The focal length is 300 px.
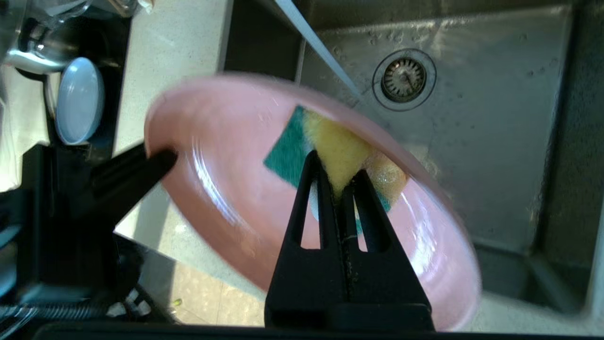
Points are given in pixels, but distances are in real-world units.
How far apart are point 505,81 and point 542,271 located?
0.276 m

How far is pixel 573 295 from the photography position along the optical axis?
293 mm

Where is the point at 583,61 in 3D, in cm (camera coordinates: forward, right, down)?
(38.2, 35.6, -13.8)

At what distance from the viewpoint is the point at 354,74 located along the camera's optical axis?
609 mm

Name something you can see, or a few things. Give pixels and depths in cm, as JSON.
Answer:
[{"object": "blue plate", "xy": [78, 106], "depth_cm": 70.0}]

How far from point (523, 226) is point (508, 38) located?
0.285 metres

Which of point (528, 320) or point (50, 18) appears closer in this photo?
point (528, 320)

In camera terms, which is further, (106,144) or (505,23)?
(106,144)

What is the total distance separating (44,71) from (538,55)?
104.3 cm

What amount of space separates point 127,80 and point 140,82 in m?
0.043

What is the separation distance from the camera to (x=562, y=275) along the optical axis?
0.333 metres

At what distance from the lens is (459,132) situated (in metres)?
0.497

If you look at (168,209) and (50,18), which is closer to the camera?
(168,209)

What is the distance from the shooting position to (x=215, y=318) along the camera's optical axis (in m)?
1.668

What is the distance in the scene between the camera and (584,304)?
270mm

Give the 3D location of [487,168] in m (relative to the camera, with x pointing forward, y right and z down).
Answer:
(0.470, 0.288, -0.004)

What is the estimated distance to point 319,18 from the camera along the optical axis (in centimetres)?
58.5

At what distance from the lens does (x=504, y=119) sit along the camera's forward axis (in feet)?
1.508
